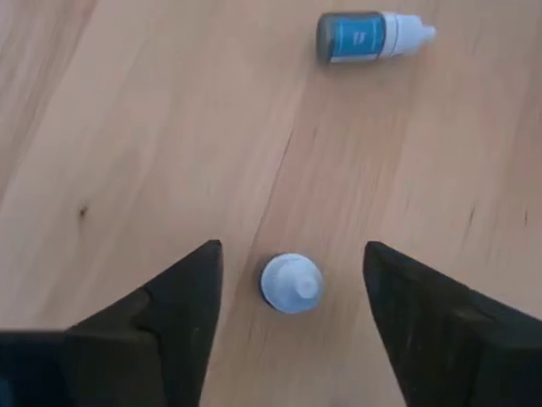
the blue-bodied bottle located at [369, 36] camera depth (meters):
0.14
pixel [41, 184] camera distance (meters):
0.13
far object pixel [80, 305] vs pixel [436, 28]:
pixel [436, 28]
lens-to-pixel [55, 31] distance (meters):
0.14
